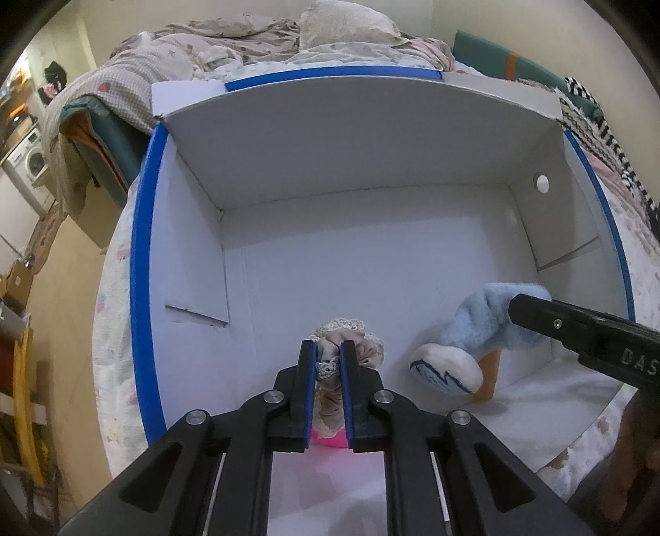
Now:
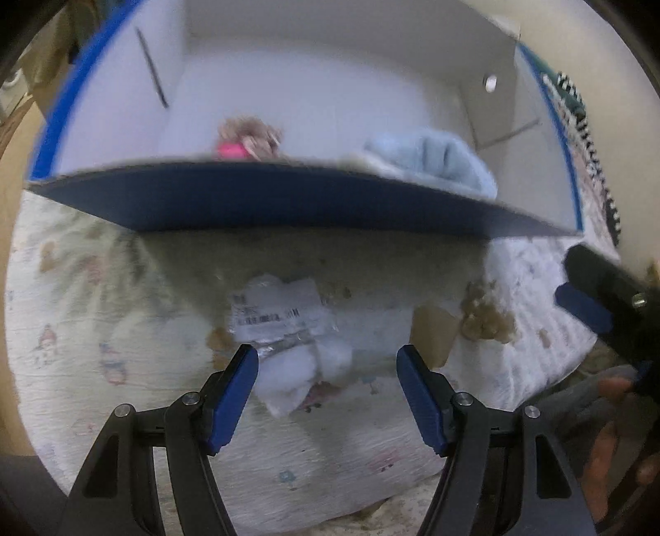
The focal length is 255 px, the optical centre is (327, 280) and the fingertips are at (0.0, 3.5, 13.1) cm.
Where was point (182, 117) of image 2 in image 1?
[250, 332]
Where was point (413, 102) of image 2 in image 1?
[469, 232]
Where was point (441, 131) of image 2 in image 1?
[502, 279]
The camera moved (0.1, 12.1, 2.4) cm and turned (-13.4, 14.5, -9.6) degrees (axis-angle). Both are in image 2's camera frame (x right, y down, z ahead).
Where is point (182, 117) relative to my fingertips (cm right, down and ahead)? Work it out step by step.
In image 1: (250, 332)
Lens distortion: too large to triangulate
Depth by eye ≈ 15.1 cm
Right of the camera ≈ -11.8 cm
Down from the camera ≈ -13.3 cm
Offset = (right, down, depth) - fingertips = (-11.8, -13.3, 15.1) - (0.0, 3.5, 13.1) = (-11.8, -16.8, 2.0) cm
Would the fingertips close on that exact spot? no
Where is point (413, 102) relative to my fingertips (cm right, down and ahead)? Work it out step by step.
In image 1: (469, 232)
Lens distortion: too large to triangulate
Depth by eye ≈ 20.9 cm
Right of the camera ≈ 9.1 cm
Down from the camera ≈ -18.8 cm
Offset = (right, down, depth) - fingertips = (9.1, -18.8, 20.9) - (0.0, 3.5, 13.1) = (9.1, -22.3, 7.8) cm
Would the fingertips close on that exact spot? no
